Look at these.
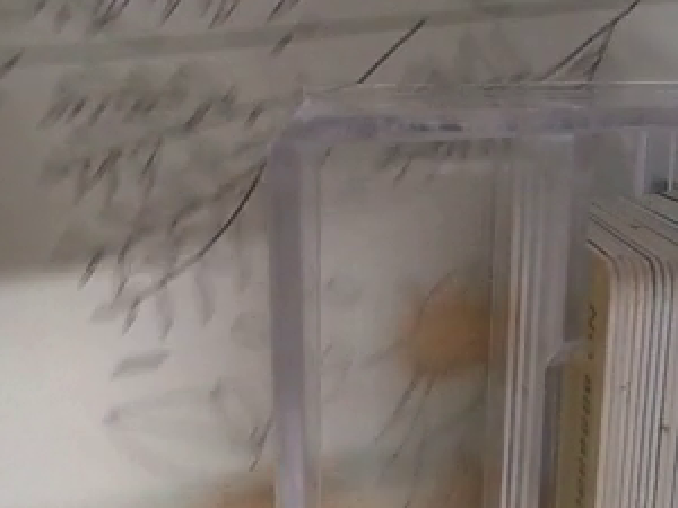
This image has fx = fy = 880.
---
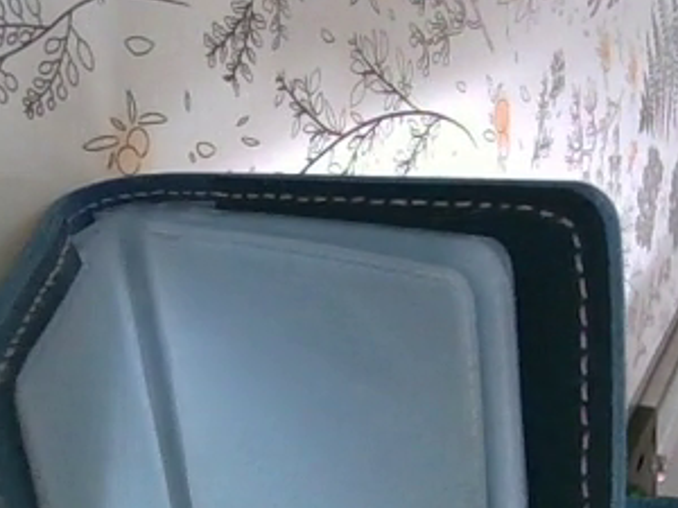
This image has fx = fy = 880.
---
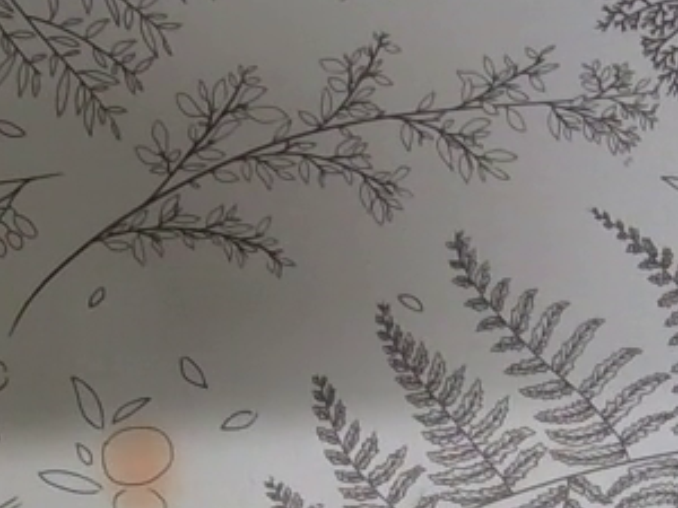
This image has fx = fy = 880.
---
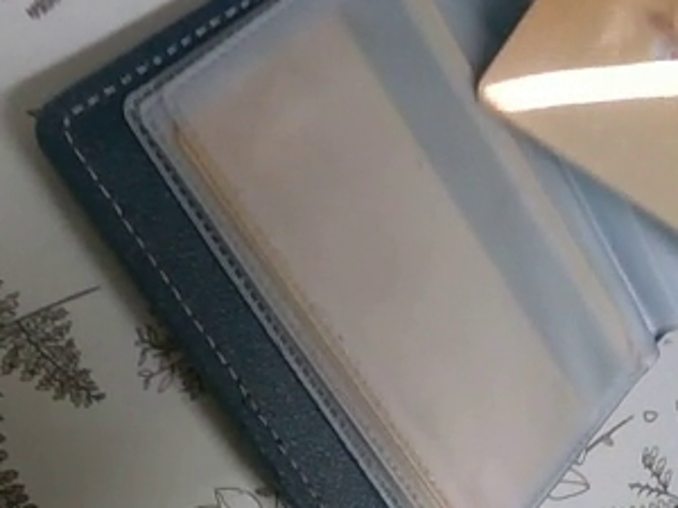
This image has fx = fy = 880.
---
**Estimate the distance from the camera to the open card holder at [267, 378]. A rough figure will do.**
133 mm

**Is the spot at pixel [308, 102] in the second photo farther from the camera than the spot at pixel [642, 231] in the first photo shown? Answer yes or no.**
Yes

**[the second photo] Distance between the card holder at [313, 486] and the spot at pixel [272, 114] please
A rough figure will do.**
88 mm

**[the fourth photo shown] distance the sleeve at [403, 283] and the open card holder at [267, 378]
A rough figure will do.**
28 mm

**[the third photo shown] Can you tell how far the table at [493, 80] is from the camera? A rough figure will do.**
173 mm

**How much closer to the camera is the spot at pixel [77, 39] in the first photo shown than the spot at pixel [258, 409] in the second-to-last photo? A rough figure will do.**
38 mm

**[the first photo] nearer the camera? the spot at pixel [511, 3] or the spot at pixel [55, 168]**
The spot at pixel [55, 168]

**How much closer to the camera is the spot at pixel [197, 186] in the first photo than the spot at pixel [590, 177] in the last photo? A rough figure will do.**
34 mm

